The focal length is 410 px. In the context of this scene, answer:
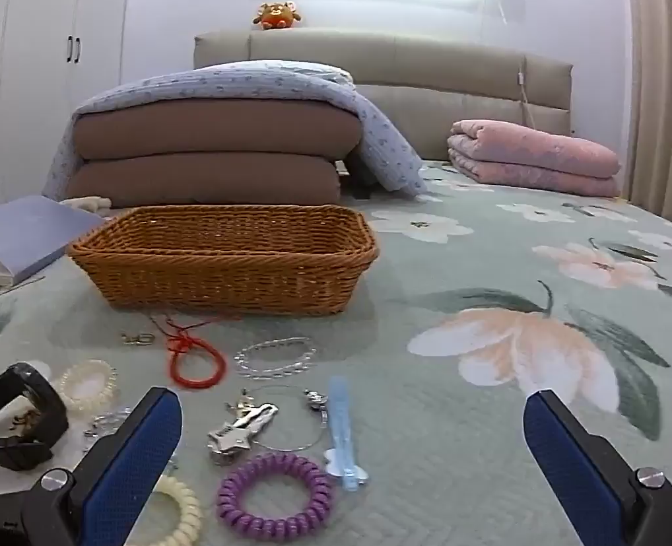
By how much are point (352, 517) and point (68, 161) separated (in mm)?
930

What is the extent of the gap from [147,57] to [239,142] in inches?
64.61

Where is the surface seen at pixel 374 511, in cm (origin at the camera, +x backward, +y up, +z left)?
(-17.0, -11.4, -1.7)

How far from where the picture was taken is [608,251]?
0.600 m

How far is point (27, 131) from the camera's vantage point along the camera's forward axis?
1211 millimetres

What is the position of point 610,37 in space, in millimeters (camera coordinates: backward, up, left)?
(-1677, 1398, -1597)

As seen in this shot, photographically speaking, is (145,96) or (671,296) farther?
(145,96)

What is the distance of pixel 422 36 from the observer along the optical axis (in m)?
1.671

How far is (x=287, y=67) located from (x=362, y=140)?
0.667 m

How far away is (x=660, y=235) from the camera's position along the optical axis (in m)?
0.788

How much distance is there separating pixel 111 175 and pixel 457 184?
0.967 m

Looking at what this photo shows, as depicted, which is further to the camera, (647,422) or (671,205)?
(671,205)

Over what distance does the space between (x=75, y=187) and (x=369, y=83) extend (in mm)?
1397

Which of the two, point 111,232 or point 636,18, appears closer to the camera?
point 111,232

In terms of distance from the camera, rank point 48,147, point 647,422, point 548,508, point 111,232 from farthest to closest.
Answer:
point 48,147
point 111,232
point 647,422
point 548,508

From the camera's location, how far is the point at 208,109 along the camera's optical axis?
2.453 ft

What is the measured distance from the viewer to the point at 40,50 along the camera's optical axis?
1.157 m

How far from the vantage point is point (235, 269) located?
1.059 feet

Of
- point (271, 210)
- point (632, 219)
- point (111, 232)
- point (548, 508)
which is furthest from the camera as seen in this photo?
point (632, 219)

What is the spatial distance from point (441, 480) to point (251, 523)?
0.099 m

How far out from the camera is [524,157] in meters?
1.257

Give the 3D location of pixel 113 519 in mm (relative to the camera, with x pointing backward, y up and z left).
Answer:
(-64, -51, 47)

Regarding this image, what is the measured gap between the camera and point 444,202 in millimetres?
905
